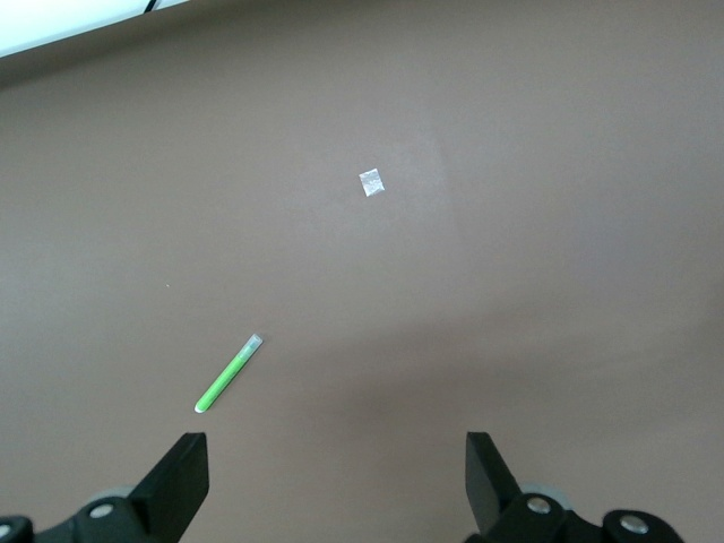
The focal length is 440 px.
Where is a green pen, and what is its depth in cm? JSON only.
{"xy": [230, 373], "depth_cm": 58.1}
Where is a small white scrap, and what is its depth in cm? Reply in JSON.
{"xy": [371, 182], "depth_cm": 55.3}
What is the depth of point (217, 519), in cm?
60.4
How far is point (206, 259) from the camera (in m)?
0.58
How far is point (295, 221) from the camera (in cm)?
56.5
